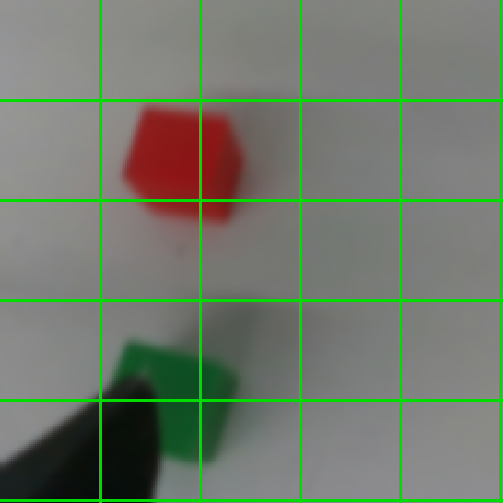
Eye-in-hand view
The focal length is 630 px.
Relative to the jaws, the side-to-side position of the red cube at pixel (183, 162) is 7.7 centimetres left.
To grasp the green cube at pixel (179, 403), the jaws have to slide left.
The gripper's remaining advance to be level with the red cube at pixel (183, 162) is 22.7 centimetres.
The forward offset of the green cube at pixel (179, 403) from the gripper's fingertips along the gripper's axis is 15.5 centimetres.
